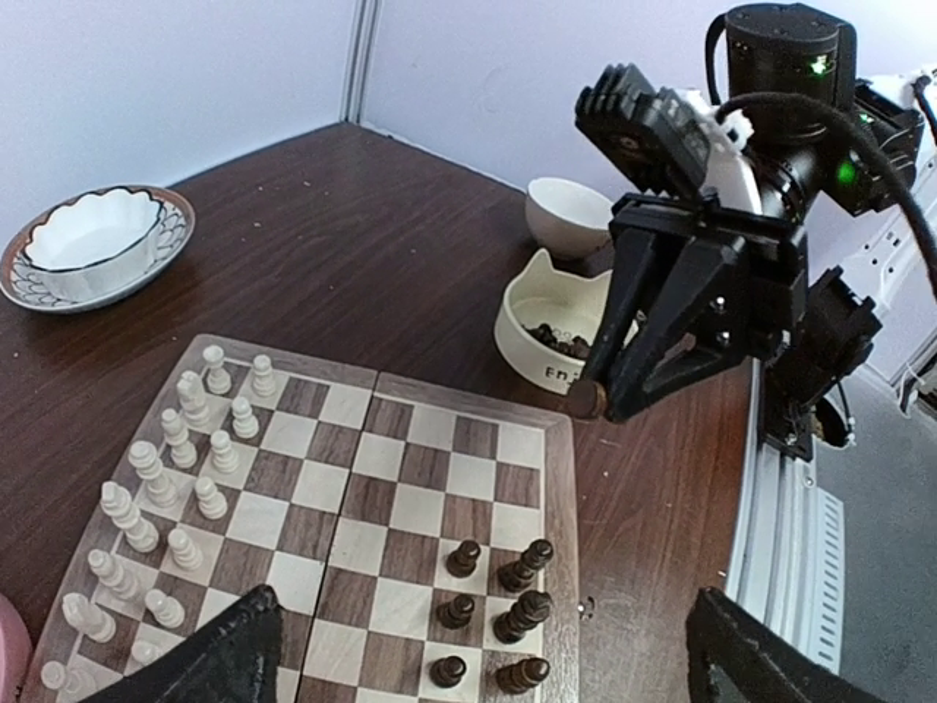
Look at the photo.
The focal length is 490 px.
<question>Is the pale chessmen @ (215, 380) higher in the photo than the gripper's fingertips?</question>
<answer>Yes</answer>
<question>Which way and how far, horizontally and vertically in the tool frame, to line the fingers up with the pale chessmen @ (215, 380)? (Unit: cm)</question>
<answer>Left by 17.6 cm / down by 4.0 cm</answer>
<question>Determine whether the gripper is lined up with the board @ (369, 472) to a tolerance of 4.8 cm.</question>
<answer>No</answer>
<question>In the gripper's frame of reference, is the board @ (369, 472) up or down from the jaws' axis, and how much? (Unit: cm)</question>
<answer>Down by 8.8 cm</answer>
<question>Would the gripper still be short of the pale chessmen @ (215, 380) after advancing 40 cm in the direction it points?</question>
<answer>No</answer>
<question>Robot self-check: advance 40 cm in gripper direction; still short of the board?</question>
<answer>No</answer>
